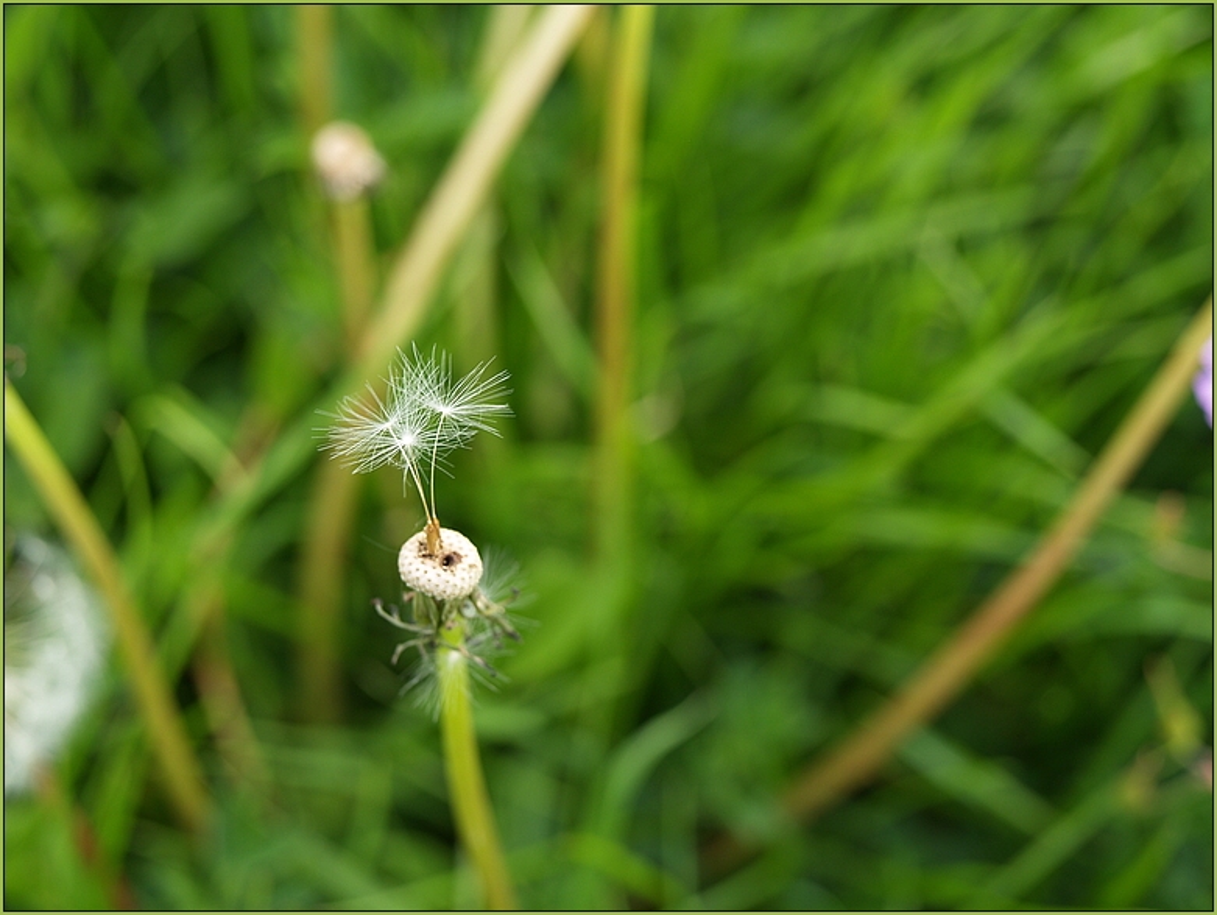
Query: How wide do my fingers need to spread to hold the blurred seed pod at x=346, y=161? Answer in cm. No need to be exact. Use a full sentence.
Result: A gripper closing on the blurred seed pod at x=346, y=161 needs an opening of about 1 centimetre.
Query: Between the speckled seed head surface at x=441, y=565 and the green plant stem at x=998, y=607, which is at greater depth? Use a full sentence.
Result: Between the speckled seed head surface at x=441, y=565 and the green plant stem at x=998, y=607, the more distant from the lens is the green plant stem.
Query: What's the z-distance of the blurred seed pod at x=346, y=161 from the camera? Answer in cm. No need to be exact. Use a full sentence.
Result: Relative to the camera, the blurred seed pod at x=346, y=161 sits at a depth of 27 centimetres.
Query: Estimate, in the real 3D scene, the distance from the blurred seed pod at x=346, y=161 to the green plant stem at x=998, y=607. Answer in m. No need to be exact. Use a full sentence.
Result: The vector from the blurred seed pod at x=346, y=161 to the green plant stem at x=998, y=607 has a length of 0.13 metres.
